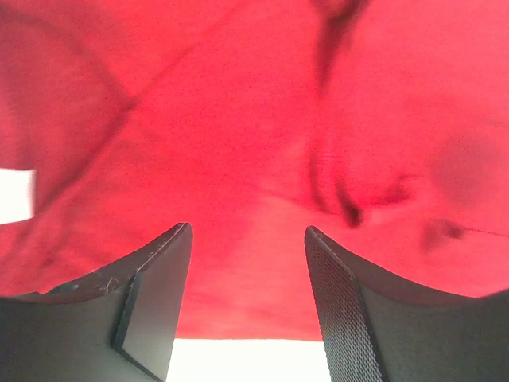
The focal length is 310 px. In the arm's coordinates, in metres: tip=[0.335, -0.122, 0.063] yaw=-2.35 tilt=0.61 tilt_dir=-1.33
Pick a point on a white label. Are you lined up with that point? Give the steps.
White label: at (17, 182)
Going straight down, the gripper lands at: (221, 198)
Error right in the image ~ -0.103 m
Error up in the image ~ 0.020 m
Image right, in the arm's axes = (cos(yaw), sin(yaw)) = (cos(-2.35), sin(-2.35)) = (-0.703, -0.711)
Image up, in the arm's axes = (-sin(yaw), cos(yaw)) = (0.711, -0.703)
Move = error right * image right + error up * image up = -0.103 * (-0.703, -0.711) + 0.020 * (0.711, -0.703) = (0.087, 0.059) m
New position = tip + move = (0.335, -0.122) + (0.087, 0.059) = (0.422, -0.063) m
Distance to move = sqrt(0.087**2 + 0.059**2) = 0.105 m
Lined up (within 0.02 m)? 0.105 >= 0.02, so no
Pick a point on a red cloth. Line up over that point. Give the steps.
Red cloth: at (156, 114)
Going straight down, the gripper lands at: (221, 198)
Error right in the image ~ -0.033 m
Error up in the image ~ 0.050 m
Image right, in the arm's axes = (cos(yaw), sin(yaw)) = (cos(-2.35), sin(-2.35)) = (-0.703, -0.711)
Image up, in the arm's axes = (-sin(yaw), cos(yaw)) = (0.711, -0.703)
Move = error right * image right + error up * image up = -0.033 * (-0.703, -0.711) + 0.050 * (0.711, -0.703) = (0.059, -0.012) m
New position = tip + move = (0.335, -0.122) + (0.059, -0.012) = (0.394, -0.134) m
Distance to move = sqrt(0.059**2 + (-0.012)**2) = 0.060 m
Already lined up (within 0.02 m)? 0.060 >= 0.02, so no
